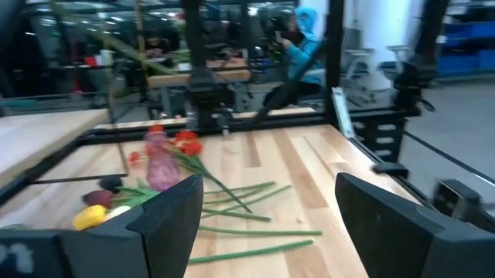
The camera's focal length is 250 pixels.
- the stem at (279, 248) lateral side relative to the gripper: Right.
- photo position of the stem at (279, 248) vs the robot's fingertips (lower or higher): Lower.
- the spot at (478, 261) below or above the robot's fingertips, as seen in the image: Below.
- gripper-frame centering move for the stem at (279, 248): Right 2.9cm; down 18.8cm.
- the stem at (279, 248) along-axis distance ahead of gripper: 16.4cm.
